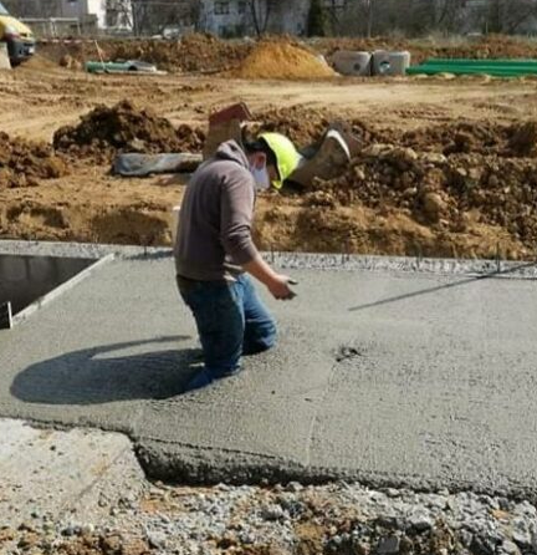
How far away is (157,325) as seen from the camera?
6001mm

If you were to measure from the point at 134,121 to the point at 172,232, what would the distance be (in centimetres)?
413

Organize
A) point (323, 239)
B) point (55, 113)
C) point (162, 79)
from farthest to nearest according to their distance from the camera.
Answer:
point (162, 79)
point (55, 113)
point (323, 239)

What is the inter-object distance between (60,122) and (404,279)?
10.6m

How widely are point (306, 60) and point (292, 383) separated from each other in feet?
70.9

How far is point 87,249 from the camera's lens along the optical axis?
25.1 ft

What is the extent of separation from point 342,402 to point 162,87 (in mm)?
16639

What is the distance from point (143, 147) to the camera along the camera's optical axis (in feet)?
41.3

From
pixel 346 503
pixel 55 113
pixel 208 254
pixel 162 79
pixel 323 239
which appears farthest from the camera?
pixel 162 79

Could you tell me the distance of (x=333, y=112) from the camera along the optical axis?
15.9m

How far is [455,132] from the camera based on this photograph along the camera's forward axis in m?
11.4

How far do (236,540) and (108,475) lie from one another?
0.86 meters

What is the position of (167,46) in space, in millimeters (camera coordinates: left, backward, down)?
(3478, -28682, -7882)

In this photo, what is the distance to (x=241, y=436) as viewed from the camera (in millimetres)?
4488

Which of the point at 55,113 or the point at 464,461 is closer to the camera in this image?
the point at 464,461

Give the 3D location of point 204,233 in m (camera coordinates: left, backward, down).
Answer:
(0.37, -4.73, -0.25)

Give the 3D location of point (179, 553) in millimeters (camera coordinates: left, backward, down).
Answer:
(396, -3635, 1230)

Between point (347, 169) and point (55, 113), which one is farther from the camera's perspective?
point (55, 113)

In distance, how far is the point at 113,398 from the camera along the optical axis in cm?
492

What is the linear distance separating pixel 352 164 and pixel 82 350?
5.65 m

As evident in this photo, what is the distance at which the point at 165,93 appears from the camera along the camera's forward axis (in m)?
19.1

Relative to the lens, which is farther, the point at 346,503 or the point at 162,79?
the point at 162,79

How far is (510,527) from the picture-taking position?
12.0 feet
